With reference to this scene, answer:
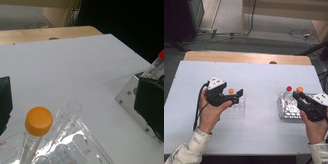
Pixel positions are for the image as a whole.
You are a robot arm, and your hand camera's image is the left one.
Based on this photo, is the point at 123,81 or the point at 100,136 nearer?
the point at 100,136

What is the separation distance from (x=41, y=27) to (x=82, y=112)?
194.8cm

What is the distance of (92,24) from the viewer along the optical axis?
1439 mm

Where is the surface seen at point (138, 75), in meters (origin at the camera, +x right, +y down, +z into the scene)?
(0.107, -0.013, 0.307)

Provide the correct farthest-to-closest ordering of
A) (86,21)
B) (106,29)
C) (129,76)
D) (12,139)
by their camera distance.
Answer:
(86,21), (106,29), (129,76), (12,139)

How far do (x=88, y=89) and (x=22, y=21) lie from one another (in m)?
1.946

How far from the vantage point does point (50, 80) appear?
0.315 metres

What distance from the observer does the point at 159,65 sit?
0.922 ft

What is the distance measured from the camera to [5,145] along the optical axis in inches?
7.58

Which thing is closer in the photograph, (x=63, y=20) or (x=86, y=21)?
(x=86, y=21)

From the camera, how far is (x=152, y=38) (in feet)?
3.450

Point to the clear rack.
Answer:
(85, 145)

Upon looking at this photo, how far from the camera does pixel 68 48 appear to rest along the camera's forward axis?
1.414 ft

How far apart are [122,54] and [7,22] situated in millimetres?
1759

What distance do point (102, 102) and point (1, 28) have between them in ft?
5.781

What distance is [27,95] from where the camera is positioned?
0.871 ft

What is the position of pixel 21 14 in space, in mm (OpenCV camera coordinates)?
(-874, -980, 2038)

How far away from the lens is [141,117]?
0.309 metres
